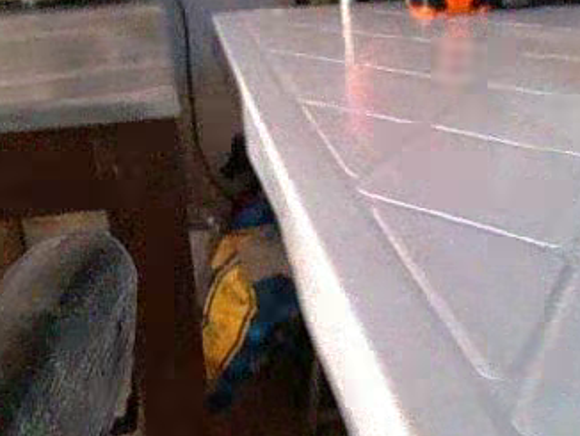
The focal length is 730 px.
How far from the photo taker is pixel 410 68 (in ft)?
1.81

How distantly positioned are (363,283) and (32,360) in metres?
0.20

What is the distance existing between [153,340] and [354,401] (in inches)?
16.73

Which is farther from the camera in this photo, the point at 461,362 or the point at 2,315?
the point at 461,362

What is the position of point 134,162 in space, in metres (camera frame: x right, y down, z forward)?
(-0.115, -0.041, 0.544)

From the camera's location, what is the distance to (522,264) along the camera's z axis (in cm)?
26.7

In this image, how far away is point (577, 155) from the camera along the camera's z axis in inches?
14.57

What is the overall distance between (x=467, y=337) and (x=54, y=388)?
0.578 ft

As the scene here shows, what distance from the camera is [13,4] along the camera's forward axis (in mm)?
846

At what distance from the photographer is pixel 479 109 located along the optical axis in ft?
1.47

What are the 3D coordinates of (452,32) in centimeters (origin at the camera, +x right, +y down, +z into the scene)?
(15.4, -17.4, 67.3)

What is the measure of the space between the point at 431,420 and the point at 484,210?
14.1cm

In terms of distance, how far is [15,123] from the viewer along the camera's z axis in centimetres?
49.9

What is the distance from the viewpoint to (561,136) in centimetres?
39.7

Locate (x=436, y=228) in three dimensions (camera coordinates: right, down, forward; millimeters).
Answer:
(62, 4, 299)

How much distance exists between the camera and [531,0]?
2.496ft

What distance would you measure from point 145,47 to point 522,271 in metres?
0.47

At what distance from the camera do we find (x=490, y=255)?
27.6cm

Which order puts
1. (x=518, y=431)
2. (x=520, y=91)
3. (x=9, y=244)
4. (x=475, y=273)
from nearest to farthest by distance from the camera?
(x=518, y=431)
(x=475, y=273)
(x=520, y=91)
(x=9, y=244)

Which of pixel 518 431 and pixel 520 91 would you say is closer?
pixel 518 431

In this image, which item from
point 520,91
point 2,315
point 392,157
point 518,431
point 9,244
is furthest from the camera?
point 9,244

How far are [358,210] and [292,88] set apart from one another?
215mm

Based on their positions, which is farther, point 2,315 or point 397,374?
point 397,374
